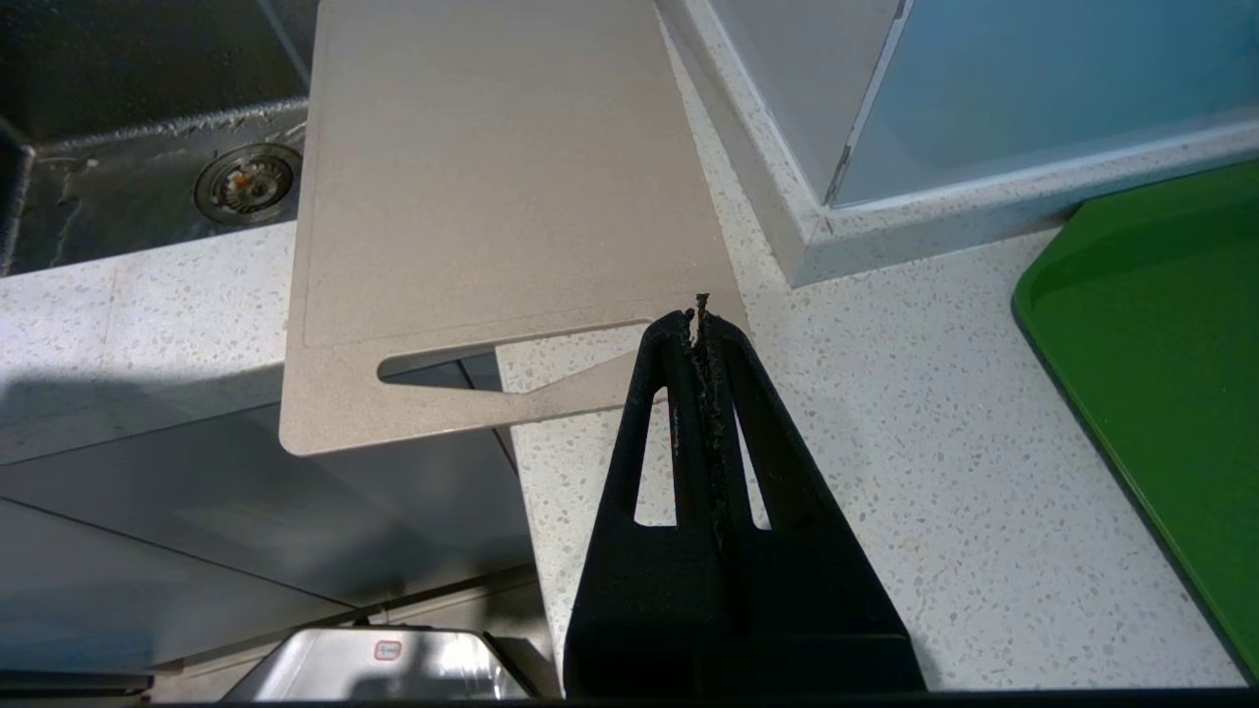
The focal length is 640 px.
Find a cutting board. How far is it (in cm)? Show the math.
Pixel: (492, 167)
Edges: (297, 228), (719, 228)
Apparent span = 719 - 297 = 422 px
Physical span ≈ 25.3 cm
Depth = focal length · physical span / apparent span = 640 · 25.3 / 422 = 38.4 cm
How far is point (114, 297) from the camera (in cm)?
36.8
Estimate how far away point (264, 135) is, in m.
0.778
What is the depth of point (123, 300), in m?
0.367
